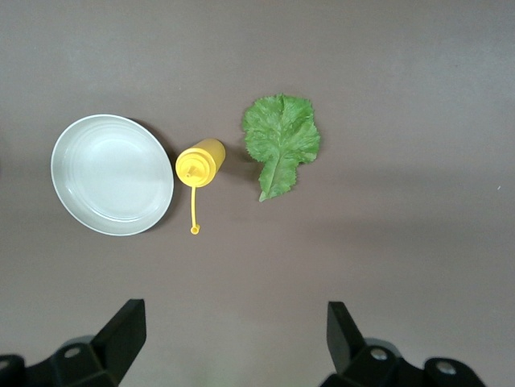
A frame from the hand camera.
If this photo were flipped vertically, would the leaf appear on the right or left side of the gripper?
right
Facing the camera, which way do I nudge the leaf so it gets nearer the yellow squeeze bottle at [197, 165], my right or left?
right
